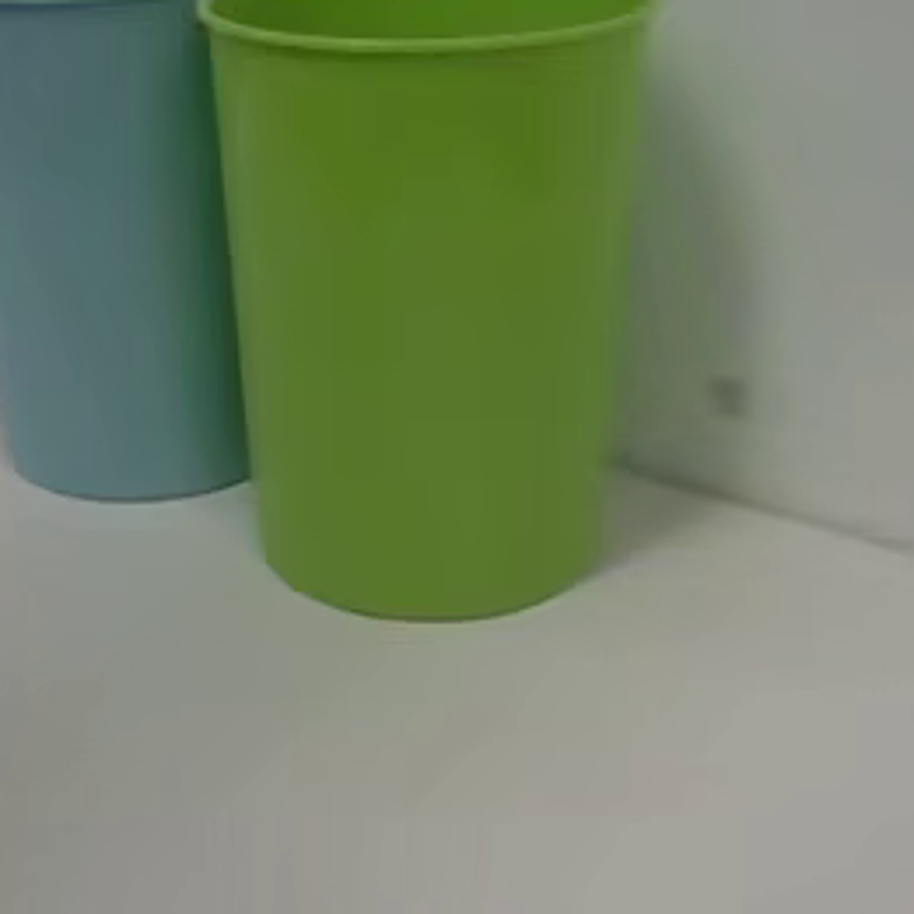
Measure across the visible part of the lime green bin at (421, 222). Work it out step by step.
Physical size ≈ 14.2 cm
Opposite edges: (236, 298), (617, 280)
Size in pixels = √((617 − 236)² + (298 − 280)²) = 381 px
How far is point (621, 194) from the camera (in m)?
0.490
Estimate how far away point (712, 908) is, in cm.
41.8
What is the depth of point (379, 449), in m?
0.515
